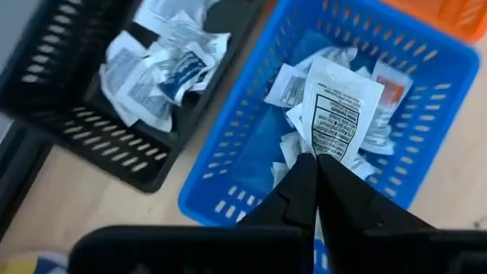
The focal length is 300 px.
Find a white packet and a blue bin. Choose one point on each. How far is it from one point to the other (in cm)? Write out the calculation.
White packet: pixel (341, 94), depth ≈ 19.6 cm
Blue bin: pixel (320, 5), depth ≈ 17.8 cm
Offset in the image plane ≈ 5.4 cm
Depth offset = 19.6 - 17.8 = 1.8 cm
Distance = √(offset in the image plane² + depth offset²) = √(5.4² + 1.8²) = 5.7 cm
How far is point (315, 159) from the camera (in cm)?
10.2
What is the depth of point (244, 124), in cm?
19.4
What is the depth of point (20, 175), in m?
0.212
